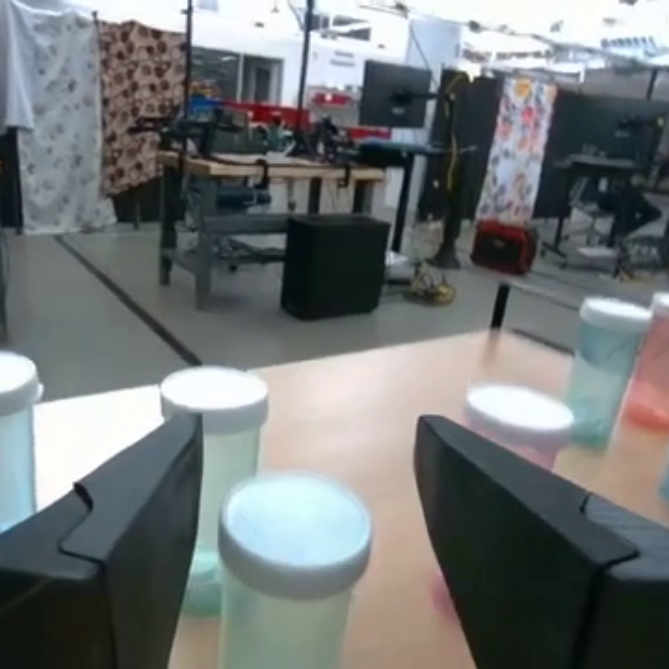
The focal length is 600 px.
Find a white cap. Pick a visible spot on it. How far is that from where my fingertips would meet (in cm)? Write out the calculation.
Where the fingertips would meet: at (321, 444), depth ≈ 11.0 cm
White cap: at (296, 528), depth ≈ 9.8 cm
Forward = object depth - fingertip depth = 9.8 - 11.0 = -1.2 cm
Right of the fingertips ≈ -0.5 cm
Down from the fingertips ≈ 1.2 cm
Total distance = sqrt(forward^2 + right^2 + down^2) = sqrt((-1.2)^2 + (-0.5)^2 + 1.2^2) = 1.8 cm
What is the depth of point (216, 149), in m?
3.577
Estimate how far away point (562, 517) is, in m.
0.067
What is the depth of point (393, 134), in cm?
401.8
